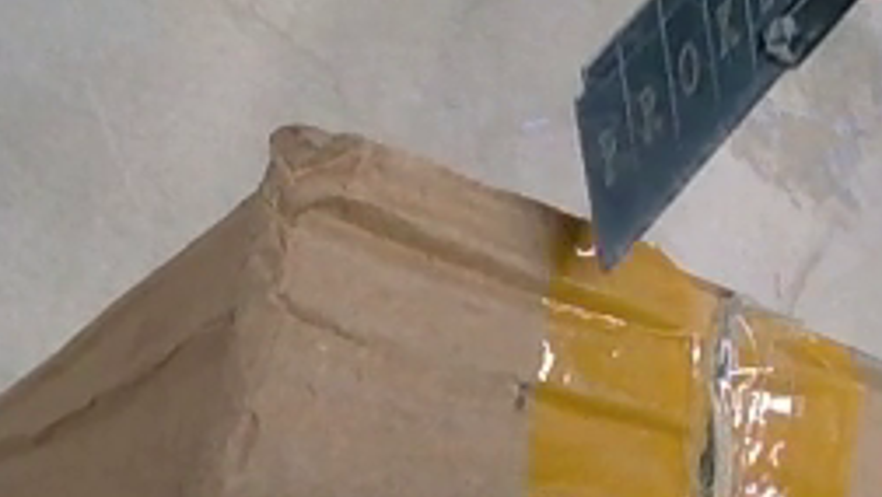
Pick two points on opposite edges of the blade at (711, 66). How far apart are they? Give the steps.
Physical size ≈ 1.6 cm
Opposite edges: (644, 4), (752, 104)
Apparent size = √((752 − 644)² + (104 − 4)²) = 147 px
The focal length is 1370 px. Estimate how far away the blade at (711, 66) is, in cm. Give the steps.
Depth = focal length × physical size / apparent size = 1370 × 1.6 / 147 = 14.9 cm
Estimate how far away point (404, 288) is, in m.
0.134
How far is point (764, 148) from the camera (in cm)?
37.4
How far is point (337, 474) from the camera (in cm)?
12.6
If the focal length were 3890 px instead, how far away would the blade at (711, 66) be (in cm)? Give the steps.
Depth = focal length × physical size / apparent size = 3890 × 1.6 / 147 = 42.3 cm
